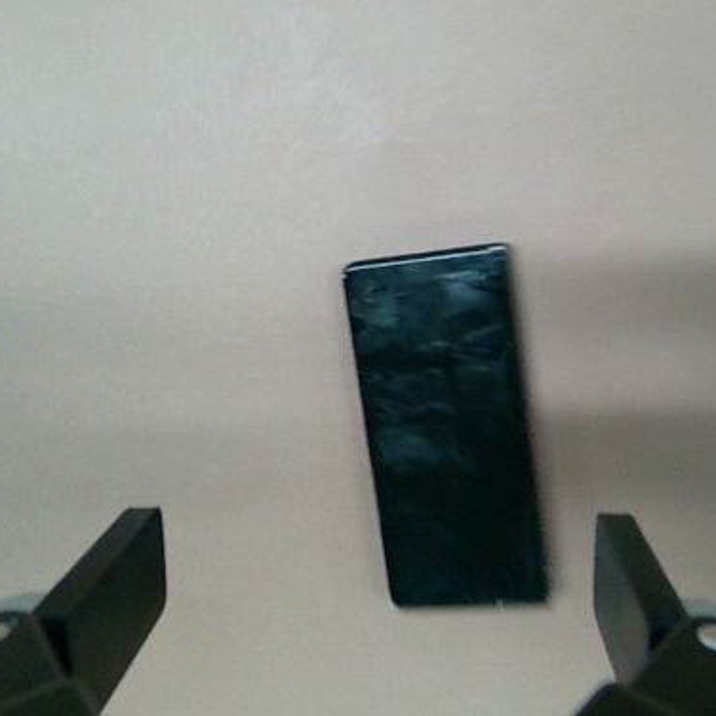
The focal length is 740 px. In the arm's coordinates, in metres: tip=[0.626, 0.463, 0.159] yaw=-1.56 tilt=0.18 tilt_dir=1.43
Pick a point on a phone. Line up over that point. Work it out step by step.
Phone: at (433, 317)
Going straight down, the gripper lands at: (470, 372)
Error right in the picture ≈ -0.016 m
Error up in the picture ≈ 0.024 m
Picture right, in the arm's axes = (cos(yaw), sin(yaw)) = (cos(-1.56), sin(-1.56)) = (0.011, -1.000)
Picture up, in the arm's axes = (-sin(yaw), cos(yaw)) = (1.000, 0.011)
Move = error right · picture right + error up · picture up = -0.016 · (0.011, -1.000) + 0.024 · (1.000, 0.011) = (0.024, 0.016) m
New position = tip + move = (0.626, 0.463) + (0.024, 0.016) = (0.650, 0.479) m
Distance to move = √(0.024² + 0.016²) = 0.029 m
Already lined up (within 0.02 m)? 0.029 ≥ 0.02, so no
